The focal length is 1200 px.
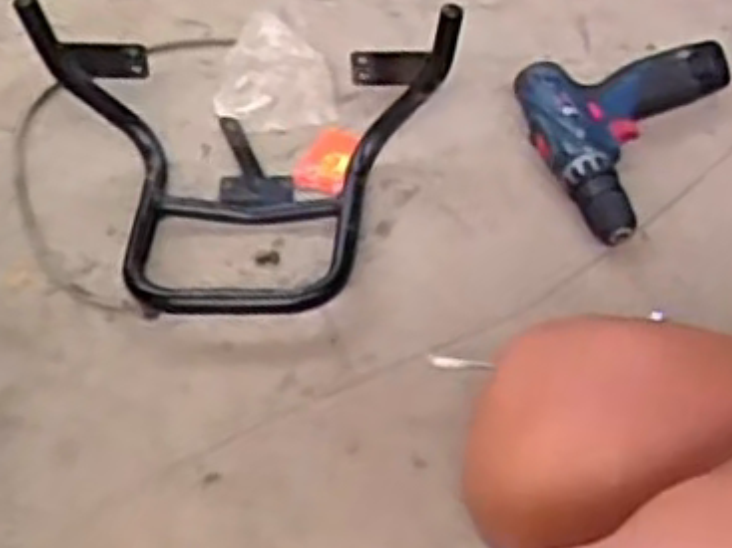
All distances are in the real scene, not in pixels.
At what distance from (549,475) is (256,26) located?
79.5 cm

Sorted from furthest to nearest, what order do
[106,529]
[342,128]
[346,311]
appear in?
[342,128] → [346,311] → [106,529]

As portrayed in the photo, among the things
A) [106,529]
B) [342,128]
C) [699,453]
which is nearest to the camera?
[699,453]

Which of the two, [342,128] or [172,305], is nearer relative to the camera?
[172,305]

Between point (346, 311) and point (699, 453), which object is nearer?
point (699, 453)

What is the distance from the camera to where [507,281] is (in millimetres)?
930

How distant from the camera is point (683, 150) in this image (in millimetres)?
1020

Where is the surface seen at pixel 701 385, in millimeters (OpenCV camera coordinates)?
(103, 34, 364)

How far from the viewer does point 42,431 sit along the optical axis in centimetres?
88.9

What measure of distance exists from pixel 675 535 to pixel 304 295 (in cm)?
62.8

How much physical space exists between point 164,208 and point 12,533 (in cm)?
27.0

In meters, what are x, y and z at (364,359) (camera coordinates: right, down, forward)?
(0.001, 0.062, 0.905)

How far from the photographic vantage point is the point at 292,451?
2.824ft

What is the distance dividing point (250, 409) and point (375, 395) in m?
0.089

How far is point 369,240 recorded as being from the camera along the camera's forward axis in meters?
0.973

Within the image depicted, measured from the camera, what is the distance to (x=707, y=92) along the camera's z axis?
1037mm

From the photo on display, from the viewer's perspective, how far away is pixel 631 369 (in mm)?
371

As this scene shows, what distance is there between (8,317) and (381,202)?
0.296m

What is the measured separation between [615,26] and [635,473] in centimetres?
82.8

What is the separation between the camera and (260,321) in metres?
0.929

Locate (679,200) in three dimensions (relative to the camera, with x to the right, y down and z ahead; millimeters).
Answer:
(260, -61, 972)

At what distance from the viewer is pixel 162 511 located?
0.846 m

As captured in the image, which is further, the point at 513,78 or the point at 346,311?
the point at 513,78
